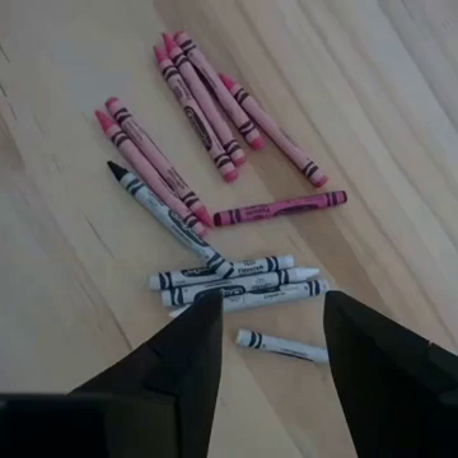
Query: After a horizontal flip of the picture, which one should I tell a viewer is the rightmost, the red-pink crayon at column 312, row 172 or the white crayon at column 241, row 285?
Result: The white crayon.
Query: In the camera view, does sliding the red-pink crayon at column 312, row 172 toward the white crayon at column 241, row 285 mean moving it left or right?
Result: Left.
